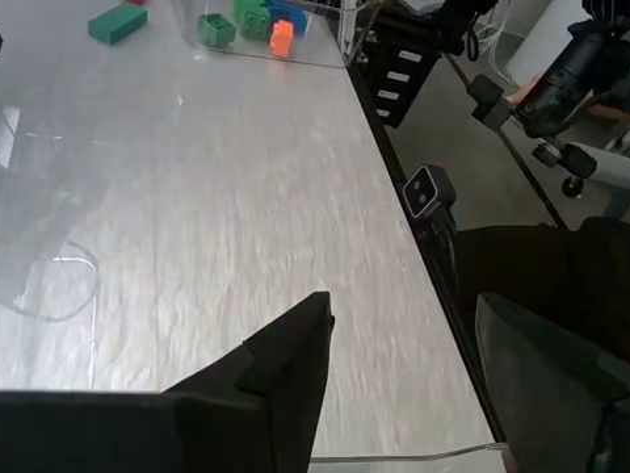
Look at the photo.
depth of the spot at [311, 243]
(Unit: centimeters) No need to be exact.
39 cm.

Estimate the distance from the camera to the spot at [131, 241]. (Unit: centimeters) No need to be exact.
34 cm.

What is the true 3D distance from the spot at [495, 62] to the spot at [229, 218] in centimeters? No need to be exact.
340 cm.

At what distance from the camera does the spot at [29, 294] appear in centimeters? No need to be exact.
29 cm.

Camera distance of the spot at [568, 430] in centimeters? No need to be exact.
6 cm.

